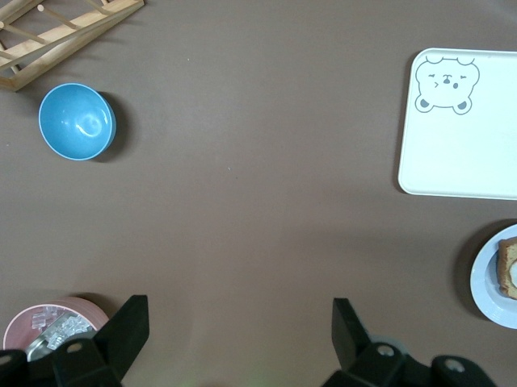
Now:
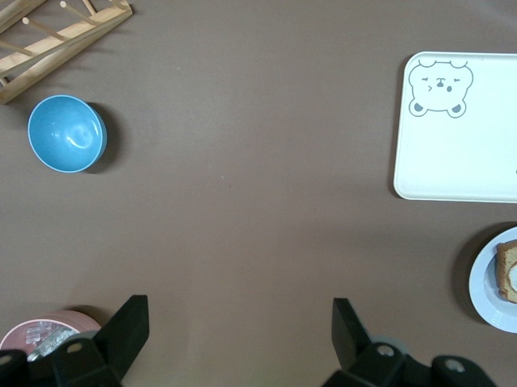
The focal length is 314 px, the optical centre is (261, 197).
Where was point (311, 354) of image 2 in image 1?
[312, 346]
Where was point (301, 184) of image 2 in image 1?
[307, 177]
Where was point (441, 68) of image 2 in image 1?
[448, 65]
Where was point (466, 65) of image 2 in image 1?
[473, 62]
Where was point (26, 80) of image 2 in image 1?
[37, 68]
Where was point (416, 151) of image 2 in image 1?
[421, 147]
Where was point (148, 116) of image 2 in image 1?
[157, 106]
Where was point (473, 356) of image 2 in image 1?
[473, 352]
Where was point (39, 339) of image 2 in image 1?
[45, 324]
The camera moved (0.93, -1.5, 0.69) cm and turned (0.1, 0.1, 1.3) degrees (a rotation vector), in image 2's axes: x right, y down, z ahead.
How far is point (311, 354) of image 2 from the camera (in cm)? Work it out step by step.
Match in image 1: (312, 346)
Lens distortion: small
Corrected for the turn = (312, 346) rotated by (-0.1, -0.1, -1.3) degrees = (315, 345)
Parallax in y = 345 − 354 = -9 px, too small to triangulate
Estimated depth ≈ 65.6 cm
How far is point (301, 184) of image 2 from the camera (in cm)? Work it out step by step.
Match in image 1: (307, 177)
Lens distortion: small
Corrected for the turn = (307, 177) rotated by (-0.1, -0.1, -1.3) degrees = (306, 177)
Parallax in y = 177 − 184 = -7 px, too small to triangulate
Estimated depth ≈ 60.1 cm
